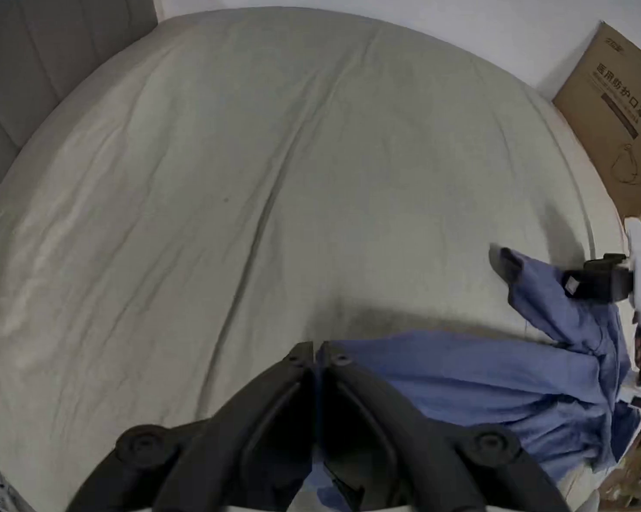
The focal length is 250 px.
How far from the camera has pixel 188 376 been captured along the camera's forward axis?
5.22 inches

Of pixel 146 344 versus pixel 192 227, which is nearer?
pixel 146 344

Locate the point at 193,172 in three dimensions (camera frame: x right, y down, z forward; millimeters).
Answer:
(-113, -73, 191)

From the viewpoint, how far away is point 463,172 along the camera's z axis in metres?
0.23

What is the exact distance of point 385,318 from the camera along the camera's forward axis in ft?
0.54

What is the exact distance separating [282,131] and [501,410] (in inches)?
13.03

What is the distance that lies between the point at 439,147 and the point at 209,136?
0.825 feet

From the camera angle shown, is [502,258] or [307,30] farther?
[307,30]

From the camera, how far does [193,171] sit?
0.19 meters

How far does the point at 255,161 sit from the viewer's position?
0.664 feet

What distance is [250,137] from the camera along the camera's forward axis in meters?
0.21

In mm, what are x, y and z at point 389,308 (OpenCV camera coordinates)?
(49, 37, 167)

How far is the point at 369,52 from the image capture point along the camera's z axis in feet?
1.12

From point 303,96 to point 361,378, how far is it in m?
0.29

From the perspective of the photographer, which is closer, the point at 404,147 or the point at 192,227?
the point at 192,227

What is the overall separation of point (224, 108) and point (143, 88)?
174 mm

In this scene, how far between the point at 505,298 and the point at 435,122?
0.23m

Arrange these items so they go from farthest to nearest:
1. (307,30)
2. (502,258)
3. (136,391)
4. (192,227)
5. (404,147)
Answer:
(307,30), (404,147), (502,258), (192,227), (136,391)

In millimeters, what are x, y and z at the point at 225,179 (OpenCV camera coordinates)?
(-81, -64, 191)

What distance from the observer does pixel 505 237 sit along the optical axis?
208 millimetres

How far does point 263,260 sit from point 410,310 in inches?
4.37

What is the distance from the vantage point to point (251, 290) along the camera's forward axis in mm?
160

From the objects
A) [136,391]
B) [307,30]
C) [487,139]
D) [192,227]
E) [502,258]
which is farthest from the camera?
[307,30]
